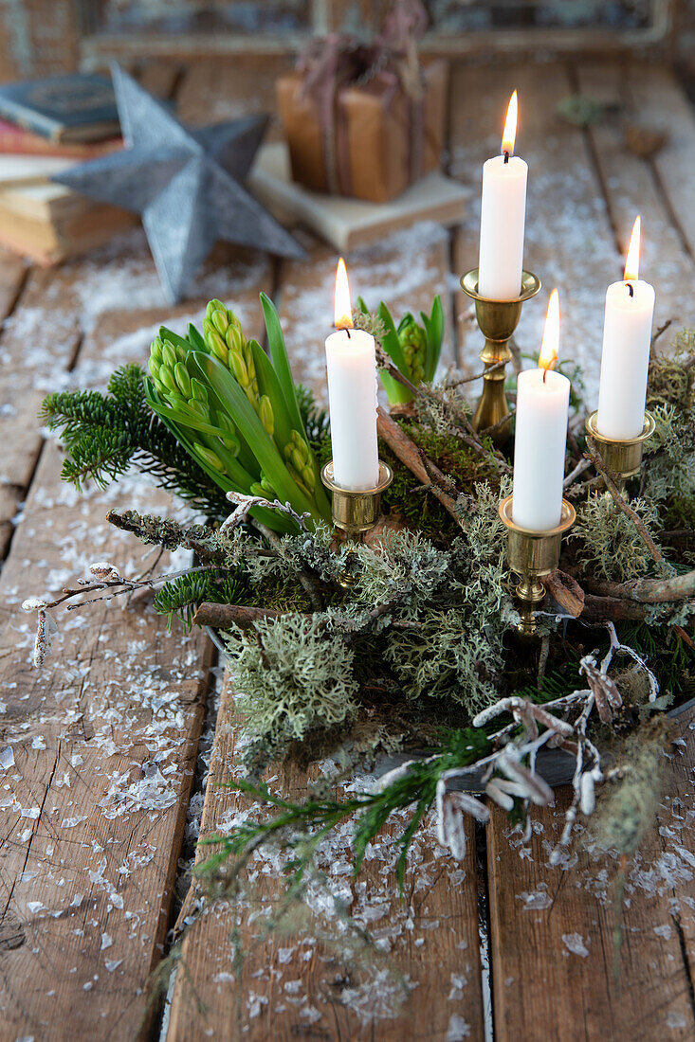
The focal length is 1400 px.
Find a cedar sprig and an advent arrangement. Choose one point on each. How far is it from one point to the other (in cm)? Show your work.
Cedar sprig: at (333, 812), depth ≈ 73.0 cm
Advent arrangement: at (418, 550), depth ≈ 79.1 cm
Difference in the image plane ≈ 14.4 cm
Depth difference = 79.1 − 73.0 = 6.1 cm
Total distance = √(difference in the image plane² + depth difference²) = √(14.4² + 6.1²) = 15.6 cm
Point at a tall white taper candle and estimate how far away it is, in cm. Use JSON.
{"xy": [540, 436], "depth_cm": 71.1}
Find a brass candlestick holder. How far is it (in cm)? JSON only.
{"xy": [497, 350], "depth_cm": 87.9}
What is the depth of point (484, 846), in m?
0.791
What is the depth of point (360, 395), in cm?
75.4
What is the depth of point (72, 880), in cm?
77.5
